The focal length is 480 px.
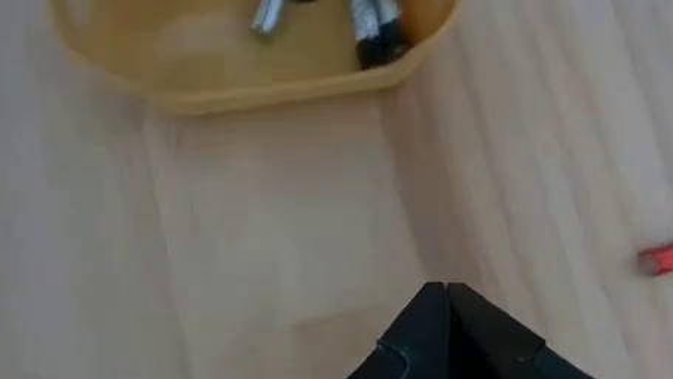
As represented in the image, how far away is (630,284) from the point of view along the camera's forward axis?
0.225 m

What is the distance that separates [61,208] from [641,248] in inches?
11.05

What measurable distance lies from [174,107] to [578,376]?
0.200 meters

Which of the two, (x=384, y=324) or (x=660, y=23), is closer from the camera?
(x=384, y=324)

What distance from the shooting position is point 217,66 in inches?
9.73

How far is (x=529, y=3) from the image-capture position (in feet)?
0.852

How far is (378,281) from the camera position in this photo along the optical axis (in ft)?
0.740

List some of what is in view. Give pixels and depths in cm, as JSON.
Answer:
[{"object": "tray", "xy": [250, 63], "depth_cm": 24.8}]

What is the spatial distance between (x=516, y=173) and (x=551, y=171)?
0.019m

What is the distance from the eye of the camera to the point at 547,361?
2.50 inches

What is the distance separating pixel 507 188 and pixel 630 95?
0.295 ft

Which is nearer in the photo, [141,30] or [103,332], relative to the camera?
[103,332]

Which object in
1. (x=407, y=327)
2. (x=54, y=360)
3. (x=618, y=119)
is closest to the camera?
(x=407, y=327)

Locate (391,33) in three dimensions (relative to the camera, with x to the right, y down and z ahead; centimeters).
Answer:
(2.8, -7.6, 24.0)

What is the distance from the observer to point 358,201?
23.4 cm

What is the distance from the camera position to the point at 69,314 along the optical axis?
222mm

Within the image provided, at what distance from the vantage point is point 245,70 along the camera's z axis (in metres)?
0.247

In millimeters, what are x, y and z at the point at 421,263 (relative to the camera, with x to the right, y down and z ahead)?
(41, 36, 227)
